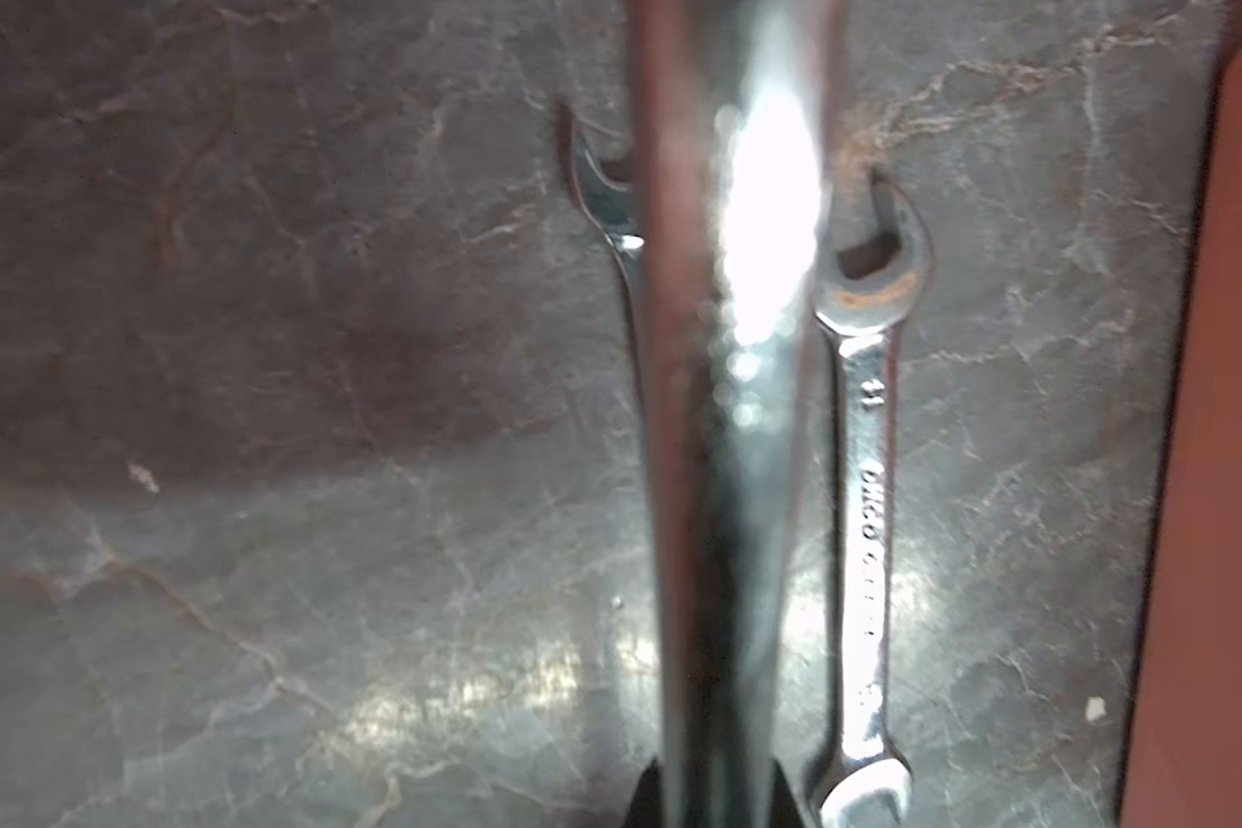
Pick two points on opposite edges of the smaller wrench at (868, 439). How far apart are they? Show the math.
Real size ≈ 14.3 cm
Edges: (853, 808), (879, 176)
Size in the image = √((879 - 853)² + (808 - 176)²) = 633 px
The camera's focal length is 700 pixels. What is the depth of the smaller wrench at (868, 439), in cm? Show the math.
Depth = focal length · real size / size in the image = 700 · 14.3 / 633 = 15.8 cm
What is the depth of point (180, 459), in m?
0.122
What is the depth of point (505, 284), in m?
0.132
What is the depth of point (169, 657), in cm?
12.8
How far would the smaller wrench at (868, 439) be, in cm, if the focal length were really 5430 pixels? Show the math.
Depth = focal length · real size / size in the image = 5430 · 14.3 / 633 = 122.7 cm
